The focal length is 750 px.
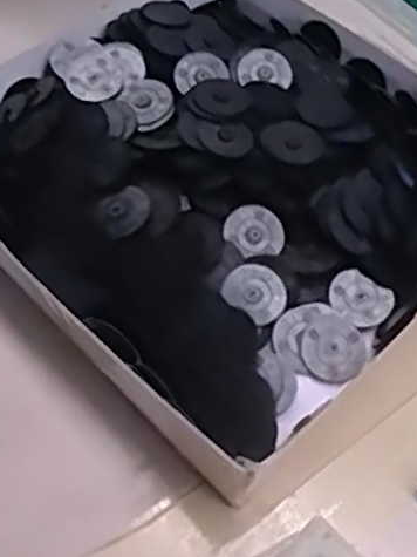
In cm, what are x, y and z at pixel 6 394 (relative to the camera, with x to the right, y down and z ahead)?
(-8.0, 4.5, 30.4)

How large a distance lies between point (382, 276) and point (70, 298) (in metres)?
0.13

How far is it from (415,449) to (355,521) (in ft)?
0.12

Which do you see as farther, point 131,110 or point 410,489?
point 131,110

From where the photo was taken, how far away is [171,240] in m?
0.32

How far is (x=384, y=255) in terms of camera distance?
12.96 inches

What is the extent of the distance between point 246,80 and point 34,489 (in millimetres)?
207

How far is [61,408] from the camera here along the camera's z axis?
303 millimetres

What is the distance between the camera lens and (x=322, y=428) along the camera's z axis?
0.30 m

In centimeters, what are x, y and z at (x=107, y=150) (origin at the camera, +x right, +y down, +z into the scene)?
(-4.5, -5.7, 32.9)

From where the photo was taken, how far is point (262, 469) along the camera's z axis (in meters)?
0.29

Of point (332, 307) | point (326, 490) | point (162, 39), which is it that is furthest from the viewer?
point (162, 39)

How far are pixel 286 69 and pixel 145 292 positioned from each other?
14.2 cm

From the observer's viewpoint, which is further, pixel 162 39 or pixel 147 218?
pixel 162 39

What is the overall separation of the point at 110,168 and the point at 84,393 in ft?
0.31

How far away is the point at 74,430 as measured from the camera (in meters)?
0.30

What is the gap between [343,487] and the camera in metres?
0.29

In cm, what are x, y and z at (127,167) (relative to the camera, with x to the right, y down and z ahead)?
(-3.6, -4.9, 32.9)

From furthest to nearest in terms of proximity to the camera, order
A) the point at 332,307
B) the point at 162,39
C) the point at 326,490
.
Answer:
the point at 162,39
the point at 332,307
the point at 326,490

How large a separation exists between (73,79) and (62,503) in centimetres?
18.6

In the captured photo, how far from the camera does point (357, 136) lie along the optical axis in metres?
0.35

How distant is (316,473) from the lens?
0.968ft

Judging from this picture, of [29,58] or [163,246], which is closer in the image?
[163,246]
